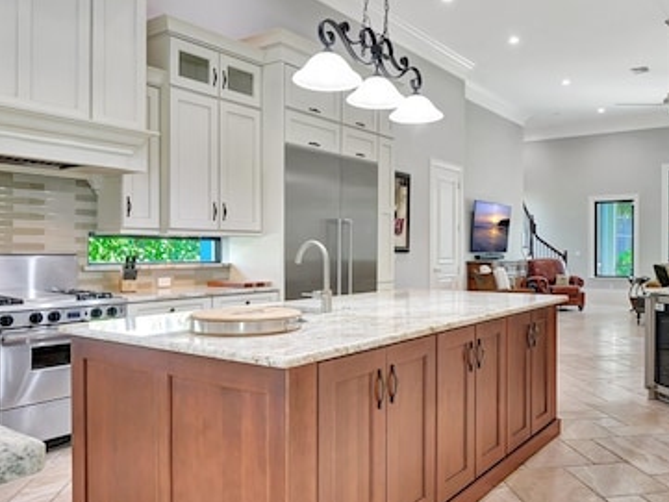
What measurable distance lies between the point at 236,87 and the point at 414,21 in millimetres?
2941

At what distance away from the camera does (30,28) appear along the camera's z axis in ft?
11.5

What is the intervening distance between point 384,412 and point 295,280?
278 cm

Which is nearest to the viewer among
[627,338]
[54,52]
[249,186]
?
[54,52]

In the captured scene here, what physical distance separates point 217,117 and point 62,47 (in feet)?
3.79

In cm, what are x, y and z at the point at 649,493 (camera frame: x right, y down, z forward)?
(156, 120, 275)

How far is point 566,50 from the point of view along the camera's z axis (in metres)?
7.48

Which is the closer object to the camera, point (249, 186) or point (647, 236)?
point (249, 186)

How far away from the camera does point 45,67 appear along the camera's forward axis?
3.56 m

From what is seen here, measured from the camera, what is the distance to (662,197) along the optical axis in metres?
10.7

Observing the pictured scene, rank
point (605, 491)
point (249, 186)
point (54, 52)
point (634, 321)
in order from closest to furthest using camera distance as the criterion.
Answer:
1. point (605, 491)
2. point (54, 52)
3. point (249, 186)
4. point (634, 321)

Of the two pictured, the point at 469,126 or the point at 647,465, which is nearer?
the point at 647,465

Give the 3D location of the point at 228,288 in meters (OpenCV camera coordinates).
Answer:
(-0.76, 0.27, 4.44)

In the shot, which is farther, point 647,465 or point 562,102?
point 562,102

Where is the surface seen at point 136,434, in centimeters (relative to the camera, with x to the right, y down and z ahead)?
(-71, 66, 222)

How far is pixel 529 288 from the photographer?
1004cm

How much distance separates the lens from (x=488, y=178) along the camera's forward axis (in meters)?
9.82

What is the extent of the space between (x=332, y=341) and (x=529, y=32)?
20.4ft

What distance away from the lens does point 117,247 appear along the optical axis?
4.43 metres

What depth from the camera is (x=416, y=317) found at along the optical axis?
2525 millimetres

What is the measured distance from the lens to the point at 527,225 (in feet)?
39.7

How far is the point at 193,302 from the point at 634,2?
17.6 ft

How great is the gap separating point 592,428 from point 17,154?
387 cm
